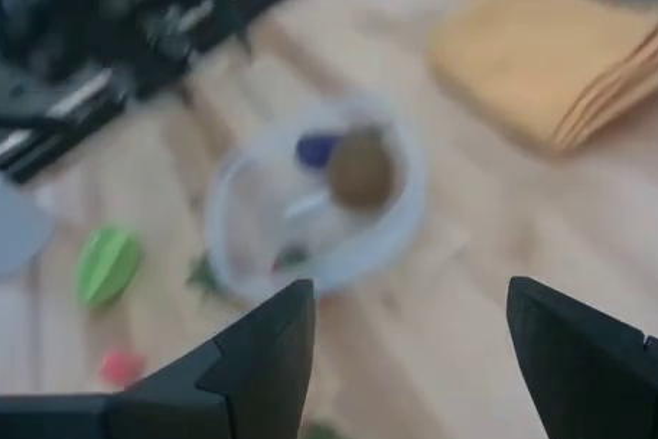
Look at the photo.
To grasp the brown fruit near (x=361, y=171), what opening width is needed? Round it.

2 inches

